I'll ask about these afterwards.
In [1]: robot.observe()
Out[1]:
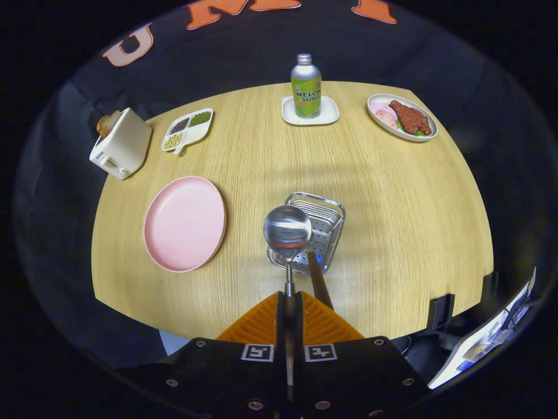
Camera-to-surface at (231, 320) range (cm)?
It's roughly 26.5 centimetres from the lens.

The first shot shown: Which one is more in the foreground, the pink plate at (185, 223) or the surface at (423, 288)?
The surface at (423, 288) is the nearer one.

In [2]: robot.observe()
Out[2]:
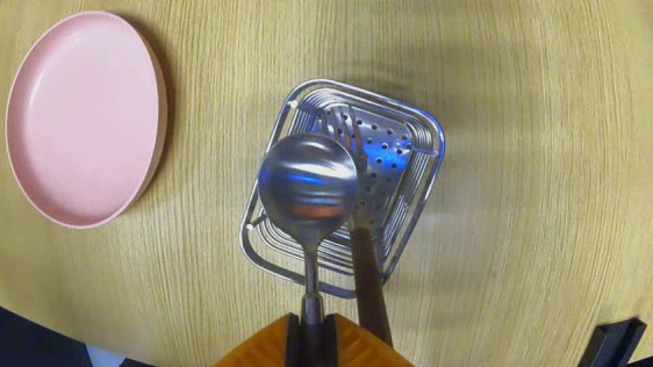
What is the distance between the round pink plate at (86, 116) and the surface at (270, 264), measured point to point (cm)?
approx 21.6 centimetres

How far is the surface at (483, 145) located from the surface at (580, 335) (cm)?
I'd say 21.4 centimetres.

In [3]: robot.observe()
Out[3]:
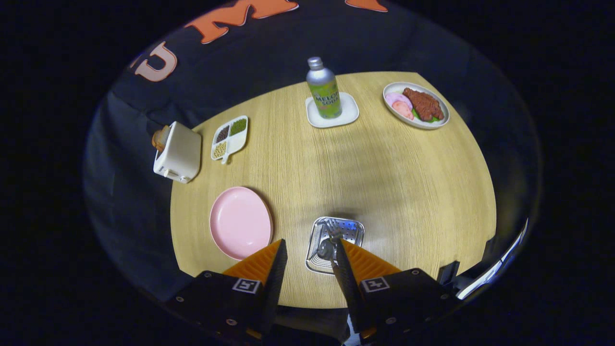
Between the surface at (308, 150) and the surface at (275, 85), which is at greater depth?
That's the surface at (275, 85).

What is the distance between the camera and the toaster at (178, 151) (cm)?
Its depth is about 36.7 centimetres.

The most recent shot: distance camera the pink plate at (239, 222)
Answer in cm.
Around 34.6 centimetres.

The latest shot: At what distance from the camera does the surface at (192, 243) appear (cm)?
Looks like 37.9 centimetres.

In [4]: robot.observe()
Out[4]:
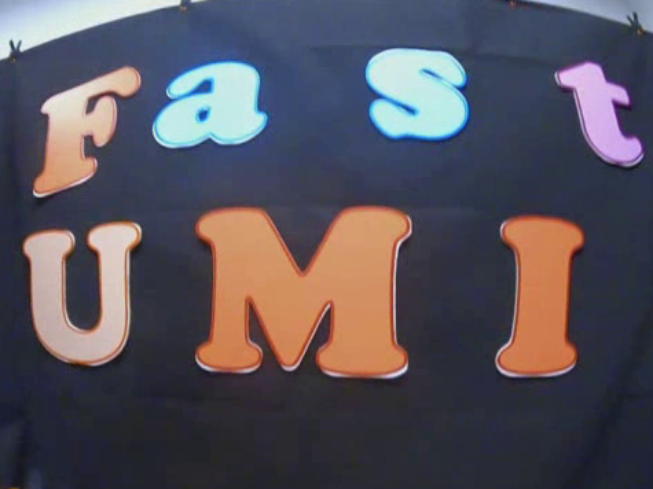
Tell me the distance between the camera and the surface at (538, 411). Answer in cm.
65.1 centimetres.

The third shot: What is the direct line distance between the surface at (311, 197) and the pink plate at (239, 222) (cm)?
Roughly 19.3 centimetres in a straight line.

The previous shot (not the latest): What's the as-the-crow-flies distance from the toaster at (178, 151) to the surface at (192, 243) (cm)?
I get 35.7 centimetres.

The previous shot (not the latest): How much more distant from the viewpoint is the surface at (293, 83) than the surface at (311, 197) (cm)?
Approximately 20.5 centimetres.

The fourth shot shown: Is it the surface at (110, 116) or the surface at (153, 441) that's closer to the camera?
The nearer one is the surface at (153, 441).

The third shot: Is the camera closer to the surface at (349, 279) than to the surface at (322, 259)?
Yes.

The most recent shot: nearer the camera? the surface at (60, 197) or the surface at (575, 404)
Should be the surface at (575, 404).

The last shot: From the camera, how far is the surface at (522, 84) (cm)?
It's about 77.0 centimetres away.

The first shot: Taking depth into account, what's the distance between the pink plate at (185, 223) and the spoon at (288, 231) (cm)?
About 26.7 centimetres.

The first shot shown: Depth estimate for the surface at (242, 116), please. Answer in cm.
Roughly 44.2 centimetres.

